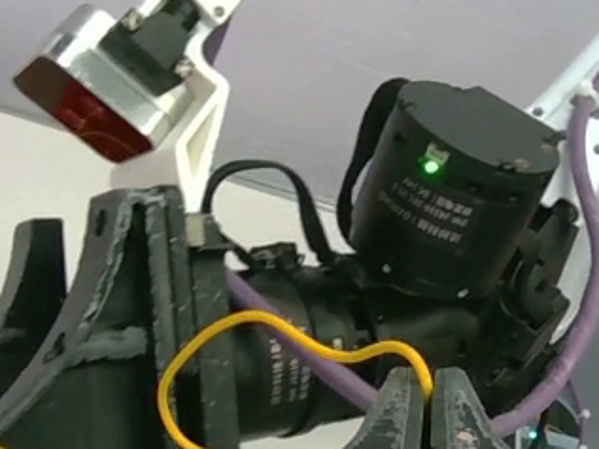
Between the surface at (373, 285) and the surface at (131, 278), the one that comes first in depth is the surface at (131, 278).
Checking the surface at (261, 206) against the surface at (93, 82), the one with less depth is the surface at (93, 82).
As the crow flies, the surface at (131, 278) to the surface at (235, 334) is 4cm.
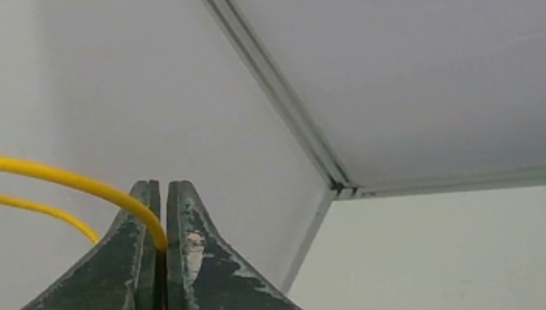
Checking the surface at (221, 150) against the surface at (111, 116), the one with less depth is the surface at (111, 116).
As the crow flies, the surface at (369, 214) to the surface at (442, 114) is 18cm.
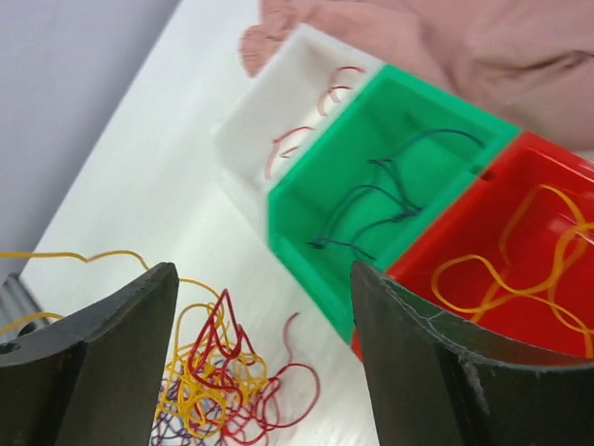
Checking the surface at (37, 153) against the surface at (450, 293), the one with less depth is the surface at (450, 293).
As the crow flies, the surface at (37, 153) to the surface at (418, 60) is 63cm.
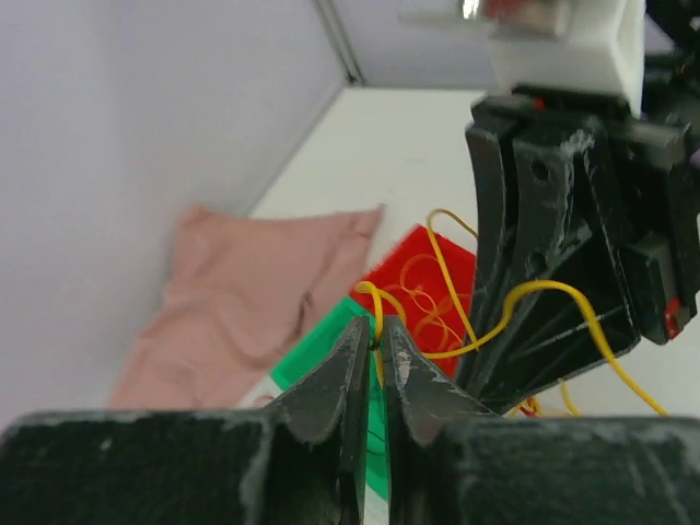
Checking the surface at (142, 231) against the surface at (562, 199), the one with less depth is the surface at (562, 199).
As the crow flies, the surface at (140, 251) to the surface at (579, 366) is 66cm.
